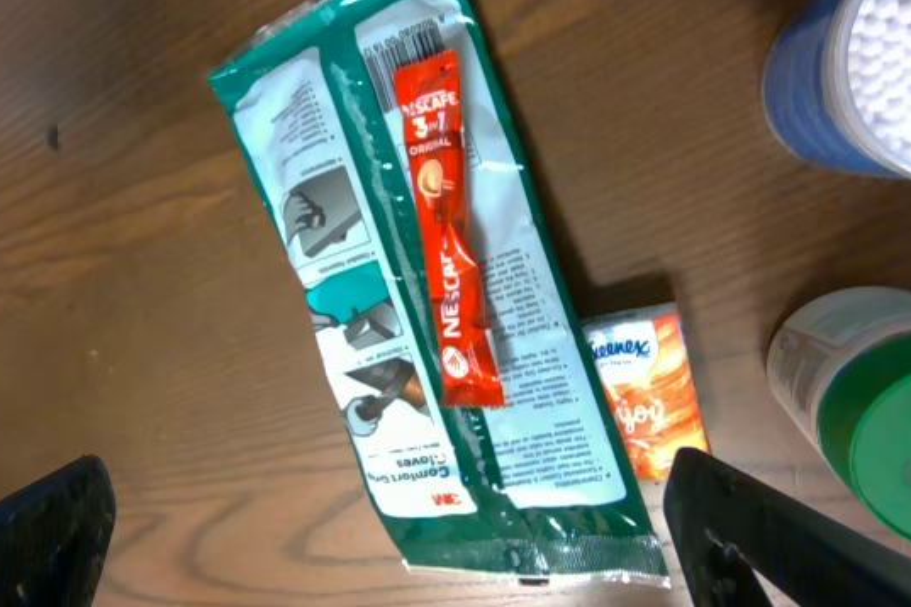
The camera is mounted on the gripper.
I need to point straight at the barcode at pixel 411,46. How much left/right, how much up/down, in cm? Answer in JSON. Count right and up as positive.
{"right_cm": 1.3, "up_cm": 7.2}
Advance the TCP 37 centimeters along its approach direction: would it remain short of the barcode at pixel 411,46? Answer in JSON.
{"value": false}
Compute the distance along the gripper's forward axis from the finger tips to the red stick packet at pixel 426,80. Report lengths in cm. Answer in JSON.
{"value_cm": 18.3}
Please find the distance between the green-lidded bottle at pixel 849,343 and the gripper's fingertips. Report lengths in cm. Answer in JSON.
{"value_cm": 18.5}
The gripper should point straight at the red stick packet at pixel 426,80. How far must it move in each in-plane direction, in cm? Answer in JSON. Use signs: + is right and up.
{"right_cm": 2.0, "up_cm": 5.9}
